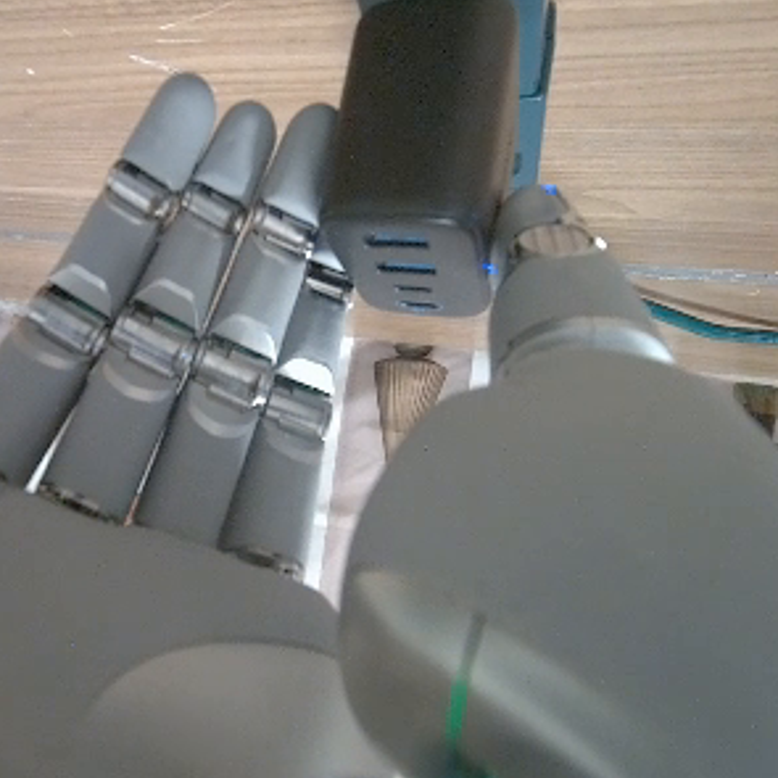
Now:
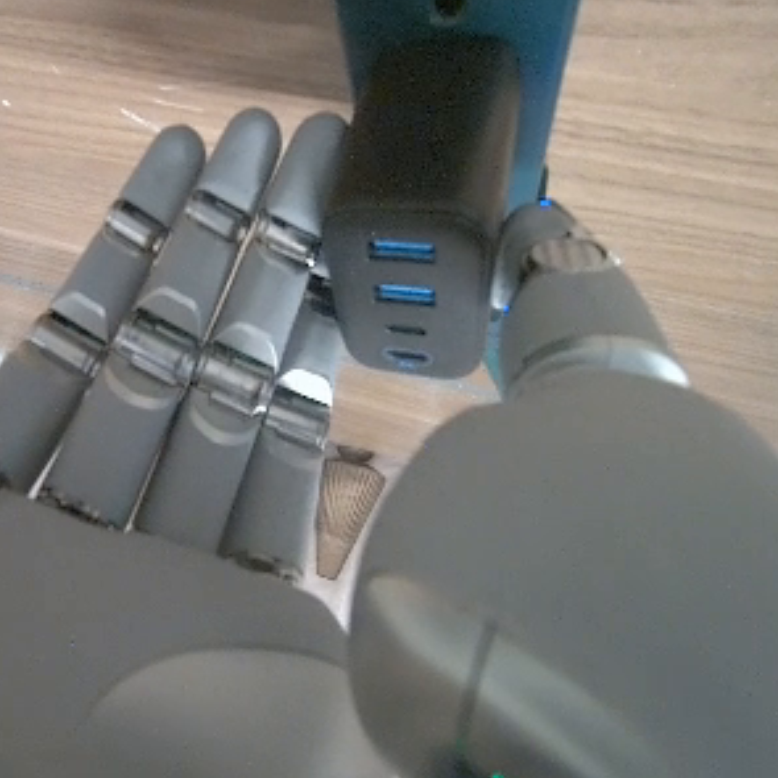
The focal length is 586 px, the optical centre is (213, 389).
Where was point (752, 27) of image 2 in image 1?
out of view
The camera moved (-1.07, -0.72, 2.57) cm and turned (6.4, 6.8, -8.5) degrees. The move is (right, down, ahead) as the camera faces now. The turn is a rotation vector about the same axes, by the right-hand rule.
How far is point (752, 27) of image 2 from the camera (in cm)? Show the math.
In image 1: out of view, so can't triangulate
Depth by eye ~ 10.8 cm
